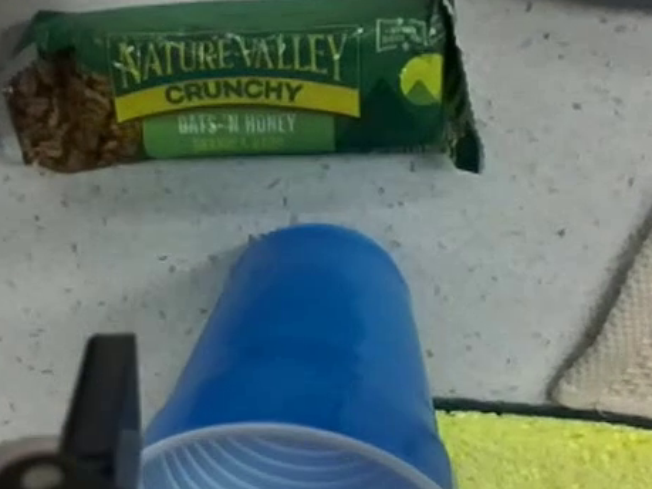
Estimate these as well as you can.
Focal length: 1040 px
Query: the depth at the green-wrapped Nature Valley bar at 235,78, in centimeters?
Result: Its depth is about 27.6 cm.
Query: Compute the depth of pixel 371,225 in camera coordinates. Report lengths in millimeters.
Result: Looks like 314 mm.
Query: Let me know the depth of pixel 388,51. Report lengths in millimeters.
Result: Somewhere near 274 mm.
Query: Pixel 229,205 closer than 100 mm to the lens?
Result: No.
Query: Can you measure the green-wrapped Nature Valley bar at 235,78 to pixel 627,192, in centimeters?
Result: Around 11.7 cm, point to point.
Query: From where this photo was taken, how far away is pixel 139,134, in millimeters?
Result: Maybe 282 mm.
